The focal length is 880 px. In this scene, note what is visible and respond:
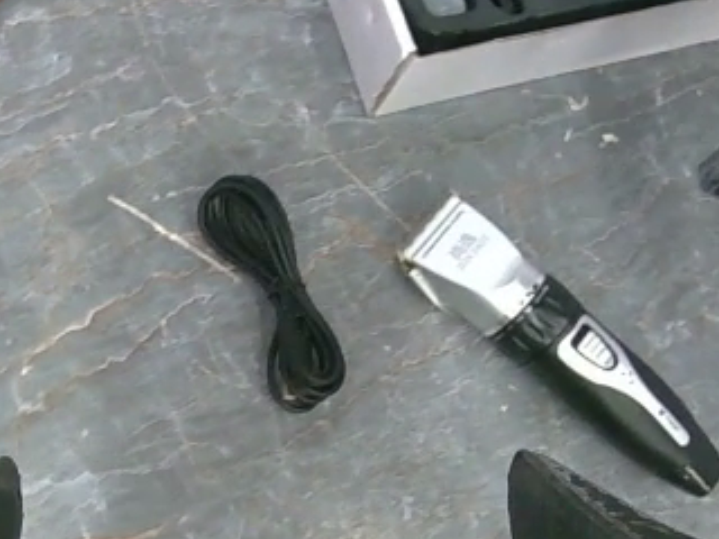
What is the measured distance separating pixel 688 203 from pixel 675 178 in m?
0.01

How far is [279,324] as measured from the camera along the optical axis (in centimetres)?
38.8

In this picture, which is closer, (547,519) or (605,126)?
(547,519)

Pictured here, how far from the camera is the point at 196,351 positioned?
0.39 meters

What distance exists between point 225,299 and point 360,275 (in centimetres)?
6.5

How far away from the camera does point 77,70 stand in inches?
16.08

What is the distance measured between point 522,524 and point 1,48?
350mm

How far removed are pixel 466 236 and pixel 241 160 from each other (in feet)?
0.36

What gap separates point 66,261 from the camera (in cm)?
38.3

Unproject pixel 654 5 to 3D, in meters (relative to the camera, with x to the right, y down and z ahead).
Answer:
(0.136, -0.121, 0.439)

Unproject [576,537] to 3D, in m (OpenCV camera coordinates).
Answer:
(0.029, 0.037, 0.120)

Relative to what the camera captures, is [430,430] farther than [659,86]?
No

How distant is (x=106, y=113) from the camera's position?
0.41m

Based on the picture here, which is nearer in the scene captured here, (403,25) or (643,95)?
(403,25)

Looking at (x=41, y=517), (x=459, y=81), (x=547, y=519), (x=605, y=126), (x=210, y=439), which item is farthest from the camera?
(x=605, y=126)

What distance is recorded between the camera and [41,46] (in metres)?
0.41

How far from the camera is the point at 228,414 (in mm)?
384

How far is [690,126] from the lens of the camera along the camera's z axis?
494mm

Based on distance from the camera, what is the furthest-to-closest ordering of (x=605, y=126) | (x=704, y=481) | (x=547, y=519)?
(x=605, y=126)
(x=704, y=481)
(x=547, y=519)

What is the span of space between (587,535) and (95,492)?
0.29 meters

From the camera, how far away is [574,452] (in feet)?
1.39

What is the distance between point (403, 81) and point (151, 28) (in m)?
0.12

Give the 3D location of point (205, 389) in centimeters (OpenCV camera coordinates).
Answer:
(-6.9, 5.3, 38.4)
